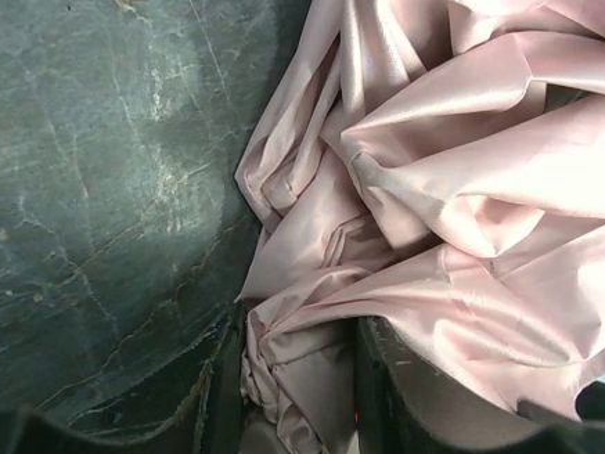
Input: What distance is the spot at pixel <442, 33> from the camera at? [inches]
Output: Looks like 5.2 inches.
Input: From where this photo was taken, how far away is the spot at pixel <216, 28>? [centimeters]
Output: Looks like 12.6 centimeters.
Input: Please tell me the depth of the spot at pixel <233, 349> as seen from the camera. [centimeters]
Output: Roughly 12.6 centimeters.
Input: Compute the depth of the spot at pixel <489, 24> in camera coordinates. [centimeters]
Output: Its depth is about 12.6 centimeters.
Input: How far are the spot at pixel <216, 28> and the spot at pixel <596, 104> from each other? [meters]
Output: The distance is about 0.104 meters.
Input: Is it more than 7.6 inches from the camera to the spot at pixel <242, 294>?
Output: no
